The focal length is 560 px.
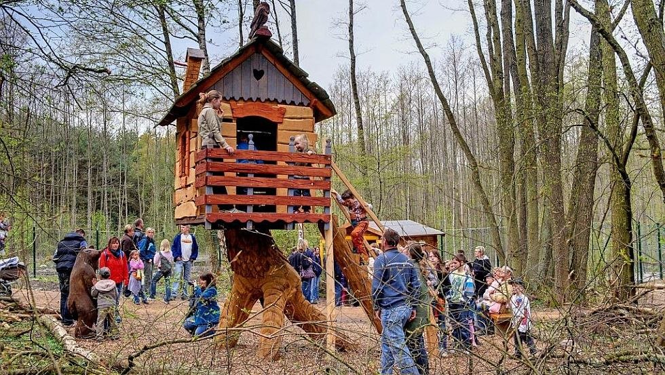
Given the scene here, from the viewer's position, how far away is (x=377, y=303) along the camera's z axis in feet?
22.4

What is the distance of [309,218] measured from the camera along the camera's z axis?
27.8 feet

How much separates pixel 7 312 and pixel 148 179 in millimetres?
26315

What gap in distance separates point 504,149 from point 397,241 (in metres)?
9.28

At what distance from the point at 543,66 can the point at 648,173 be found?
3.63 m

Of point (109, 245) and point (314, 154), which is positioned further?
point (109, 245)

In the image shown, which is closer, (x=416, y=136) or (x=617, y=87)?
(x=617, y=87)

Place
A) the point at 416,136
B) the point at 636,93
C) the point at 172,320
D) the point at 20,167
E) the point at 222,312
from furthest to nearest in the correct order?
the point at 416,136, the point at 172,320, the point at 222,312, the point at 636,93, the point at 20,167

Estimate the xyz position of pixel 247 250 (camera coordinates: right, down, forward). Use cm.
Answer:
(-140, 104, 930)

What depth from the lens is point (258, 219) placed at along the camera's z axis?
812 cm

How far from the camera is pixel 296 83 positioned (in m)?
9.16

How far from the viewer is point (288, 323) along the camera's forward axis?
11.6 m

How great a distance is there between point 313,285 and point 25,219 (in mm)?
10019

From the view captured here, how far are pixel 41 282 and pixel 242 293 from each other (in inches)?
393

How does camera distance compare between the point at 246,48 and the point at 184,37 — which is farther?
the point at 184,37

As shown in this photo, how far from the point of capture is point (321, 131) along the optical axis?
27984mm

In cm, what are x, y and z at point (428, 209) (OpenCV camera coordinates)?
(577, 135, 3394)

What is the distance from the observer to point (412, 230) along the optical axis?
1789cm

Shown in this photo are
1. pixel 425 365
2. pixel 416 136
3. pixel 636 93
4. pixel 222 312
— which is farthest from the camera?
pixel 416 136

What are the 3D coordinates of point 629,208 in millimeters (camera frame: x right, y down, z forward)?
(5265, 373, 10008)

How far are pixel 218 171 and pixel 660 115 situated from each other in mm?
6487

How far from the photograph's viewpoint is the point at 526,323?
594 centimetres

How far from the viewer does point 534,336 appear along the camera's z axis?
17.0 feet
